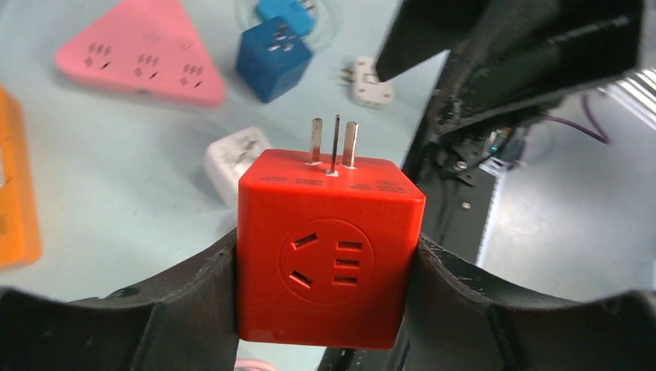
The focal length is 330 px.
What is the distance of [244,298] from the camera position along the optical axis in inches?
4.31

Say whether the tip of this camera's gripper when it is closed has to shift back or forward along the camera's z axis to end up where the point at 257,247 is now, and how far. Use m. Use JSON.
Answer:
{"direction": "back", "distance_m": 0.045}

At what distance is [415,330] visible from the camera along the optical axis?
113 millimetres

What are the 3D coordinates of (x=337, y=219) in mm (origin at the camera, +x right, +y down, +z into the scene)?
(2, 10, 103)

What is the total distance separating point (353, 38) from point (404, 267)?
1.403 feet

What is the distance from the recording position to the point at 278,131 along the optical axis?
394mm

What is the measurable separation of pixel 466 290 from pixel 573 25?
0.404 ft

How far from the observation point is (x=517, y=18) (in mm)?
129

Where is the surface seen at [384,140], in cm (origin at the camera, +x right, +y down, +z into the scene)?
(7.2, -6.1, 44.3)

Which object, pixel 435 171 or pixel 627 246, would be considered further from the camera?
pixel 627 246

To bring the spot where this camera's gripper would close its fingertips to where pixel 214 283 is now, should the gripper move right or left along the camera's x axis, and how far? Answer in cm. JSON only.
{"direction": "left", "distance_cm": 3.0}

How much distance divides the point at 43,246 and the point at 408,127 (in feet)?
1.382

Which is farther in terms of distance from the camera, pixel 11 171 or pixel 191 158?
pixel 191 158

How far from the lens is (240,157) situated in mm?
309

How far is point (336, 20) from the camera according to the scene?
1.522 feet

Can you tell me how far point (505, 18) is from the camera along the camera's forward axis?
12.8cm

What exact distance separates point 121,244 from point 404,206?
30.8cm

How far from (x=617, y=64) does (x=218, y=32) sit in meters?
0.392

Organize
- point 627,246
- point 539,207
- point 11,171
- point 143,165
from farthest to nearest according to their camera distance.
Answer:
point 627,246
point 539,207
point 143,165
point 11,171

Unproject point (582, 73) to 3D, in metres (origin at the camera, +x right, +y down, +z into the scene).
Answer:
(0.104, -0.046, 0.136)

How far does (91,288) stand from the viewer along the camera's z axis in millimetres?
295

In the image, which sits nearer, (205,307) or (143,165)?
(205,307)

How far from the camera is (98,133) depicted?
32.9cm

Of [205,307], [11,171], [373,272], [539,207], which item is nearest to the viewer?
[205,307]

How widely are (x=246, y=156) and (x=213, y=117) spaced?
0.094 meters

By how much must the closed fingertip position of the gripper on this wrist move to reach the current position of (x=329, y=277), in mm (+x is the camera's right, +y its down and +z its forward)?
(1, 11, -41)

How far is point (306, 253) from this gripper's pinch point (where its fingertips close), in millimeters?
44
